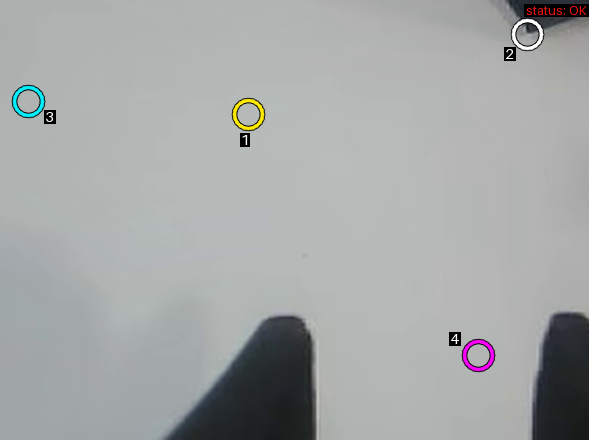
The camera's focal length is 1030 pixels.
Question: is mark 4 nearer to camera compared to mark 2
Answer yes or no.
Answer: Yes

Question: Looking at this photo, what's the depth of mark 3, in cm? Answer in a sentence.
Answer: That's 48.1 cm.

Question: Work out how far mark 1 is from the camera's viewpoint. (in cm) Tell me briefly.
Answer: Depth: 45.5 cm.

